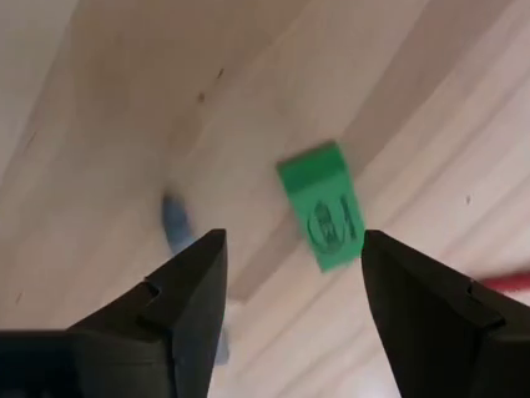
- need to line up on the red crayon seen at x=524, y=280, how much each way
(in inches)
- Right: 5 inches and down: 2 inches
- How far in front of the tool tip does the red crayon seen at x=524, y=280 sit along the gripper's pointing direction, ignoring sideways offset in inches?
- About 3 inches
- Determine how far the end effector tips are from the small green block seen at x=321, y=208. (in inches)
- About 1 inch
